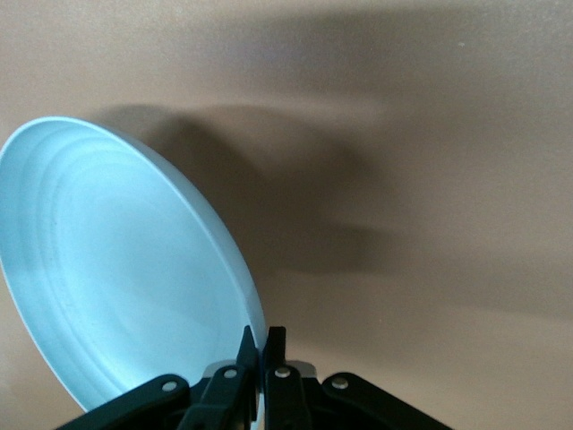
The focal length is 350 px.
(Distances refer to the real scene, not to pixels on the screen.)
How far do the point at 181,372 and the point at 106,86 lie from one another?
0.178 m

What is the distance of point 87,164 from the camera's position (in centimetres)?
16.6

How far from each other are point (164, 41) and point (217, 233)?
11.7 centimetres

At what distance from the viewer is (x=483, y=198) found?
164mm

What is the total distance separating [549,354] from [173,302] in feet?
0.688

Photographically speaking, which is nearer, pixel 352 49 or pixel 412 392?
pixel 352 49

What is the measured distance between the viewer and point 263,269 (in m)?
0.235

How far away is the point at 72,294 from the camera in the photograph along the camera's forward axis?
0.212 m

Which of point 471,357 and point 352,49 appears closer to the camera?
point 352,49

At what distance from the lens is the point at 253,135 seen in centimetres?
19.1

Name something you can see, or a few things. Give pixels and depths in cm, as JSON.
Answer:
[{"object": "blue plate", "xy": [115, 270], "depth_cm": 19.6}]

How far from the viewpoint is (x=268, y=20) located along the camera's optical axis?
160 millimetres

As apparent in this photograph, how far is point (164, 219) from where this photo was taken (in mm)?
166

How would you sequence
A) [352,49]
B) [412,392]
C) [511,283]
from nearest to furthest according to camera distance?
[352,49]
[511,283]
[412,392]

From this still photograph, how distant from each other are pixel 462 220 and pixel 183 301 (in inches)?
5.94

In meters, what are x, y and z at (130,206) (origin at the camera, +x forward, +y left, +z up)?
(0.171, 0.078, 0.005)

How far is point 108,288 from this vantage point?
0.669 feet

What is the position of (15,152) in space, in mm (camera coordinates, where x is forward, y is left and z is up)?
(165, 131, 31)
